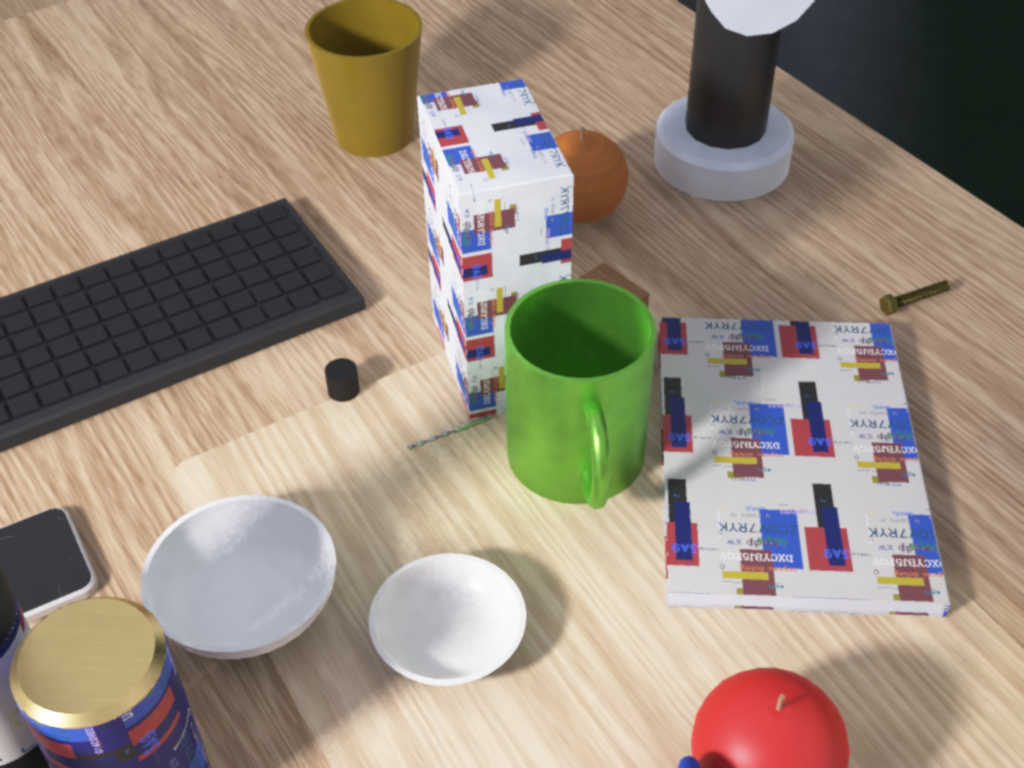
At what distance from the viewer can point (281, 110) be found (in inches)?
42.24

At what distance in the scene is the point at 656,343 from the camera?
0.875m

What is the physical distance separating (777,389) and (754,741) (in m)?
0.282

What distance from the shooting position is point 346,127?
1.007 meters

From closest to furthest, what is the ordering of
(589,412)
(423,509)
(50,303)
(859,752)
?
1. (859,752)
2. (589,412)
3. (423,509)
4. (50,303)

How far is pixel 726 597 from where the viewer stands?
721 mm

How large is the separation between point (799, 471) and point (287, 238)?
392mm

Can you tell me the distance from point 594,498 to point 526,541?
0.060m

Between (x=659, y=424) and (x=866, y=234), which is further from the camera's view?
(x=866, y=234)

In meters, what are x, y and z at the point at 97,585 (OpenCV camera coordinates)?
(-0.232, 0.113, 0.740)

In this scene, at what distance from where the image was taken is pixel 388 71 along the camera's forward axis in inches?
37.97

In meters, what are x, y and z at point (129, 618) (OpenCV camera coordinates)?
(-0.168, 0.103, 0.580)

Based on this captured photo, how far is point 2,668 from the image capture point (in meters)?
0.585

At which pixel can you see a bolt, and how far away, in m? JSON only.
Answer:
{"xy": [907, 298], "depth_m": 0.891}

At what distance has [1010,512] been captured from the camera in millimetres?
772

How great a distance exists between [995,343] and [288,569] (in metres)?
0.481

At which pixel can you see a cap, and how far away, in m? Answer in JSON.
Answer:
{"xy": [342, 380], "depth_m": 0.826}

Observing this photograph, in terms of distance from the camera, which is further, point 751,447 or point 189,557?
point 751,447

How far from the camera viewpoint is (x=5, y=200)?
0.993m
